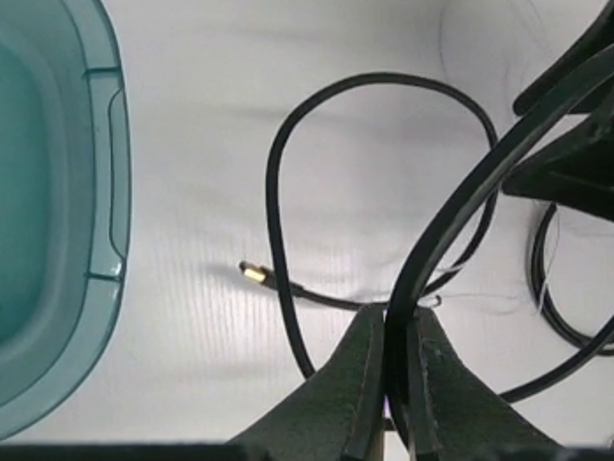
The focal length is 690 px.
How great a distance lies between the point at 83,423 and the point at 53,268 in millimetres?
90

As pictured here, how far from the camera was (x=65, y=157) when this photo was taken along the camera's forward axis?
1.363 ft

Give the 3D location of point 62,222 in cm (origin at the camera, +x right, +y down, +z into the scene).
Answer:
(-13.8, -0.4, 41.6)

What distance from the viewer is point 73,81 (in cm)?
37.1

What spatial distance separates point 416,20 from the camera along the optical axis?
19.42 inches

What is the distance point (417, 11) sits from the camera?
19.44 inches

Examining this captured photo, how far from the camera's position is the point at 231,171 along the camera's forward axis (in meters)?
0.447

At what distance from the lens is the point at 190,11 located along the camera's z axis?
44.8cm

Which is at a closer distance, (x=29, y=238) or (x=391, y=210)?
(x=29, y=238)

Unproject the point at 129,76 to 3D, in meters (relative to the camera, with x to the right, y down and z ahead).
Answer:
(-0.105, -0.092, 0.435)

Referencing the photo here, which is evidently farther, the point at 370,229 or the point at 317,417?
the point at 370,229

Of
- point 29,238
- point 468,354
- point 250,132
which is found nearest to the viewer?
point 29,238

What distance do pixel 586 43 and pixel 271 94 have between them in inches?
7.85

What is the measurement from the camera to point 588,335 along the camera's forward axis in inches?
20.26

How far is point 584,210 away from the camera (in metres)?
0.359

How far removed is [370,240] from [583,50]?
0.600 ft

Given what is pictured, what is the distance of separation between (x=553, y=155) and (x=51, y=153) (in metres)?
0.282

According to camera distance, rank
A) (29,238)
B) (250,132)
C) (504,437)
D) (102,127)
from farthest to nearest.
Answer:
(250,132), (29,238), (102,127), (504,437)

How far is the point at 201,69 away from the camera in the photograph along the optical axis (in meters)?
0.447

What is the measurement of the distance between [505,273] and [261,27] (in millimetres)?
243

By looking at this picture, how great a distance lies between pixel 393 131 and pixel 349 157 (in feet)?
0.127

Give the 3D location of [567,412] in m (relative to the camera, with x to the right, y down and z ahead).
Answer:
(0.199, 0.140, 0.504)

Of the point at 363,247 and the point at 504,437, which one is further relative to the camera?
the point at 363,247
